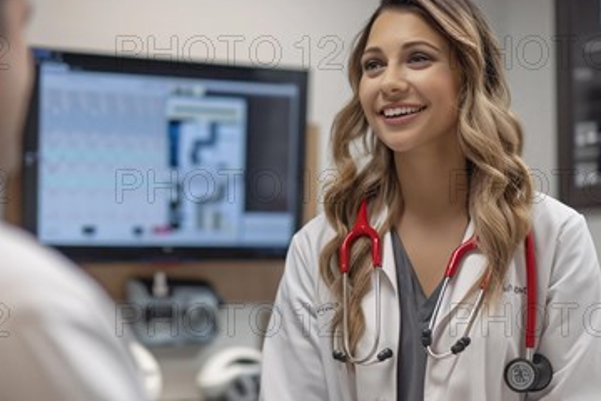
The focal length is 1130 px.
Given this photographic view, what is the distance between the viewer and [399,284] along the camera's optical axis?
186 centimetres

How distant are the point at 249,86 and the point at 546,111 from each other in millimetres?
1135

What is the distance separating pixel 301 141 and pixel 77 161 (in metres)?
0.73

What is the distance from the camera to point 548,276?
1752 mm

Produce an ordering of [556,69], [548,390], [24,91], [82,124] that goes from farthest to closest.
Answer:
[556,69] > [82,124] > [548,390] > [24,91]

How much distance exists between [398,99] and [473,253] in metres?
0.27

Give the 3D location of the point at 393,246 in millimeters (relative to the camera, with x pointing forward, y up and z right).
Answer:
(1891, -77, 154)

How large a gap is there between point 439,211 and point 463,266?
0.44 ft

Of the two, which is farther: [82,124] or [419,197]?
[82,124]

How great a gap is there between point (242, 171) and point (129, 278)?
0.48m

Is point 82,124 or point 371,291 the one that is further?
point 82,124

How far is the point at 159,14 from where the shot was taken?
3.58 meters

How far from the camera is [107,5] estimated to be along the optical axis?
11.5ft

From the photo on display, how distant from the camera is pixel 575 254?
1.75 metres

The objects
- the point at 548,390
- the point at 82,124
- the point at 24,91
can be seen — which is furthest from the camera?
the point at 82,124

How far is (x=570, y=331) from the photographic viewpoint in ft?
5.61

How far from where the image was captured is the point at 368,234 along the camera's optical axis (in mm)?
1880

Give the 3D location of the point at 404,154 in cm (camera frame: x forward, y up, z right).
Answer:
(189, 8, 17)

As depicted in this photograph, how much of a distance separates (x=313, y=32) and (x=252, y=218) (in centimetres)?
70

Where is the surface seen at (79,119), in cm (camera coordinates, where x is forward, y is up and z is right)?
(332, 24, -65)

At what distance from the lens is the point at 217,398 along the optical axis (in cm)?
340

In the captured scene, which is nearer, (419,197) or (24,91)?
(24,91)

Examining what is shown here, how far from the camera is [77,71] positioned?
10.9ft
